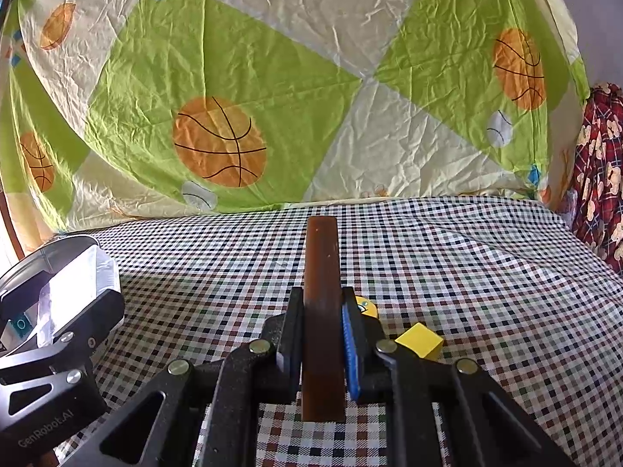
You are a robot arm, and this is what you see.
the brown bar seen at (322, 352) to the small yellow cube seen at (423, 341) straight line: 10 centimeters
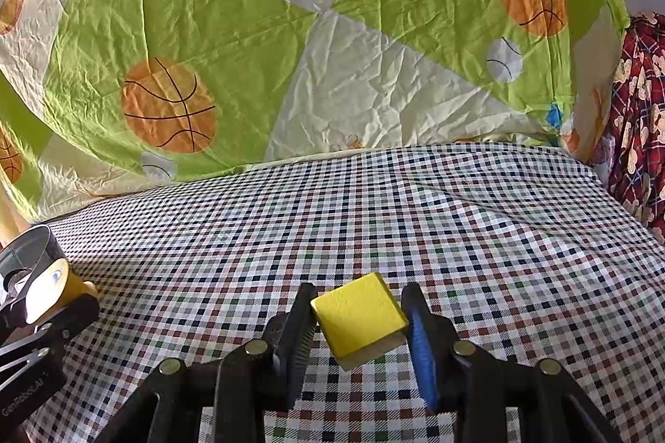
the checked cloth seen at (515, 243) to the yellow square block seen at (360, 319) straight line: 19 centimeters
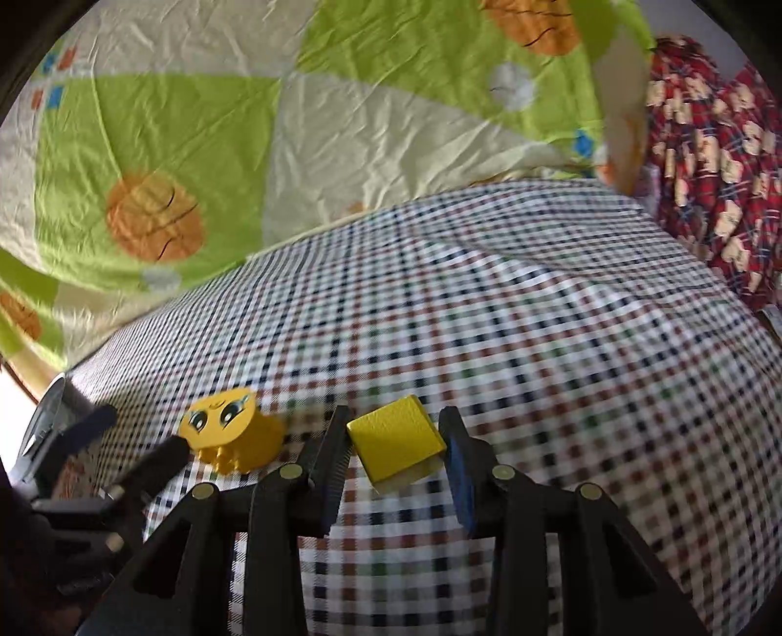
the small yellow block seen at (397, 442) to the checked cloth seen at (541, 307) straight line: 14 centimeters
